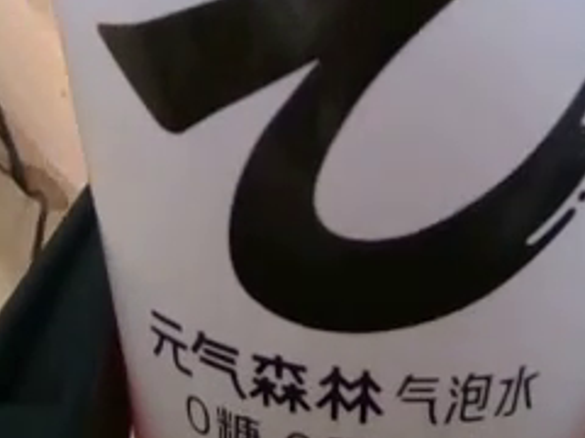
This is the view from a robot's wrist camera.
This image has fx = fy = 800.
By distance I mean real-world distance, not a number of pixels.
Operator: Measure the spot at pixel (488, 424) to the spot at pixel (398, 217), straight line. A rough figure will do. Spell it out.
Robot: twenty-five millimetres
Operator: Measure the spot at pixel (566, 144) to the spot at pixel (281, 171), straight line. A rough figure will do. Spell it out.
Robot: twenty-three millimetres
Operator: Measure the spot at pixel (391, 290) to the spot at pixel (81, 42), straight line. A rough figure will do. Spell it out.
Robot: thirty-four millimetres
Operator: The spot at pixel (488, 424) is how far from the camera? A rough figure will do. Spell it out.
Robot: seventy-six millimetres
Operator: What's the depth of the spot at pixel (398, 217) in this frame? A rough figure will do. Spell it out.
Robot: sixty-four millimetres
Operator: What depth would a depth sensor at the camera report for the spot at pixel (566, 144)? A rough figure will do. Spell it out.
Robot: sixty-two millimetres
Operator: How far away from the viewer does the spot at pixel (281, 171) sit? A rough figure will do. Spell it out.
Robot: sixty-three millimetres
